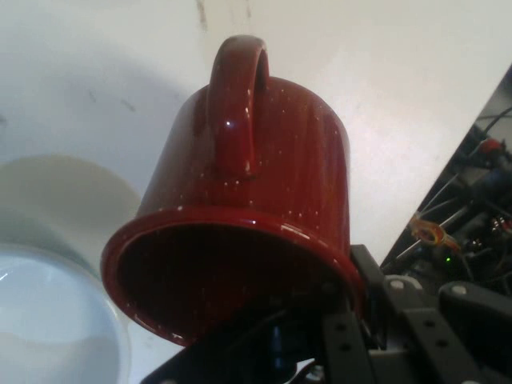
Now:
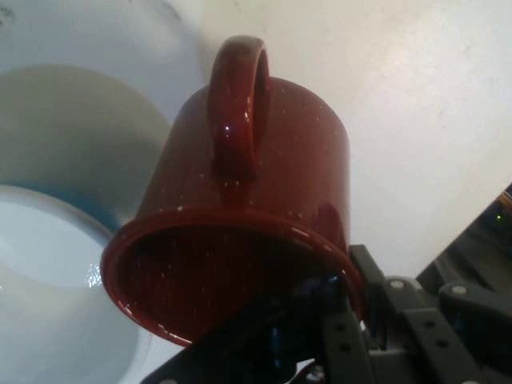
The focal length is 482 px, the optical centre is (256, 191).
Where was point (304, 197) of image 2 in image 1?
moved
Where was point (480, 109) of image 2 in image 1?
[378, 151]
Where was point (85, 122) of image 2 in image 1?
[67, 197]
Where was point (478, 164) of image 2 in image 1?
[387, 194]
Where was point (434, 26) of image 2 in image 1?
[328, 94]
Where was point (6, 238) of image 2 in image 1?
[4, 304]
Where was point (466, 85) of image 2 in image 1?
[362, 134]
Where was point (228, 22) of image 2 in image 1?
[172, 108]
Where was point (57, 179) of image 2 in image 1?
[46, 248]
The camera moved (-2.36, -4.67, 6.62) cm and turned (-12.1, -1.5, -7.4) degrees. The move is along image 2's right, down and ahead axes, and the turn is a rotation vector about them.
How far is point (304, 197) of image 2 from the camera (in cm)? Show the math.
Match in image 1: it moved, so can't triangulate
Estimated depth ≈ 14.7 cm
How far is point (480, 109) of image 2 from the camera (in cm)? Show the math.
Match in image 1: (378, 151)
Lens distortion: small
Corrected for the turn = (378, 151) rotated by (12.1, 1.5, 7.4) degrees = (408, 63)
Disparity in x = 408 - 480 = -72 px
Pixels from centre = 408 - 256 = 152 px
Depth = (focal length · move right - pixels from centre · move ahead) / disparity = (482 · (-2.36) - 152 · 6.62) / (-72) = (-1137.52 - 1006.24) / (-72) = -2143.76 / (-72) = 29.8 cm
